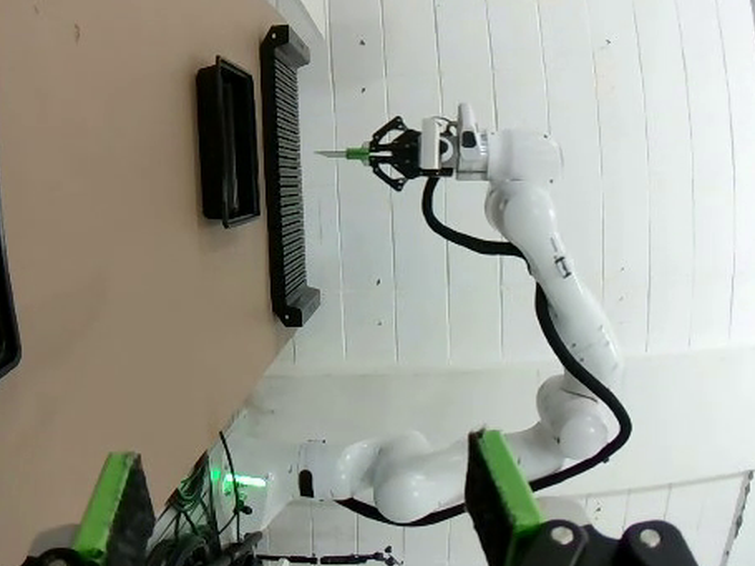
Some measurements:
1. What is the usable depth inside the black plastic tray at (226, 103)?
1.9 centimetres
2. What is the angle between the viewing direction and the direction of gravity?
86°
